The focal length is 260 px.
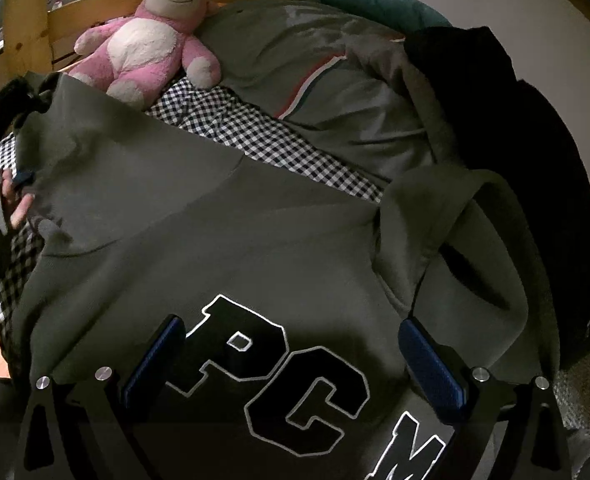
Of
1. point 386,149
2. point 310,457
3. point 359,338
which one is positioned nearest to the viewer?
point 310,457

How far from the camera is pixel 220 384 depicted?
5.93 inches

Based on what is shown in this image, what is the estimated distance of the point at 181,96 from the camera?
33.9 cm

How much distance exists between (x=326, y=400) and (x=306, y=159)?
274 millimetres

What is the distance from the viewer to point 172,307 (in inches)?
6.67

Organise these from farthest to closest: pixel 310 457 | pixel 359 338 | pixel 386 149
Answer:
pixel 386 149, pixel 359 338, pixel 310 457

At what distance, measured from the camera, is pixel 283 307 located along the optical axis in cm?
19.6

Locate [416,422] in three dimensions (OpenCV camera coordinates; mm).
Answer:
(105, 153, 159)

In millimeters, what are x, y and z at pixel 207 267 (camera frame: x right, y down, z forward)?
(-70, 21, 197)

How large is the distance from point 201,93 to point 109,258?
328mm

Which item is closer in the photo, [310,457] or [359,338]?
[310,457]

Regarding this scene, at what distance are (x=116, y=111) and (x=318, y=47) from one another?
1.053 feet

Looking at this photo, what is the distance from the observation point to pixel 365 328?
0.663 feet

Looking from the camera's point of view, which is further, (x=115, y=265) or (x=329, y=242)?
(x=329, y=242)

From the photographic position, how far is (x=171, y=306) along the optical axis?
17.0cm

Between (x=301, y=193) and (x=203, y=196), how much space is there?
10.0 centimetres

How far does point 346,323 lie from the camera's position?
20.1cm

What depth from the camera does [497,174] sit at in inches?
7.00

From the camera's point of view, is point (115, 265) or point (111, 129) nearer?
point (115, 265)

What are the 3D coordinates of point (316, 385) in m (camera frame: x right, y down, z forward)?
(0.017, 0.106, 0.166)

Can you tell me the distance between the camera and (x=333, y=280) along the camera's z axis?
0.728 ft

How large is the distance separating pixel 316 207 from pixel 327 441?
0.697 feet

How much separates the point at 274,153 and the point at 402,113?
0.180 meters
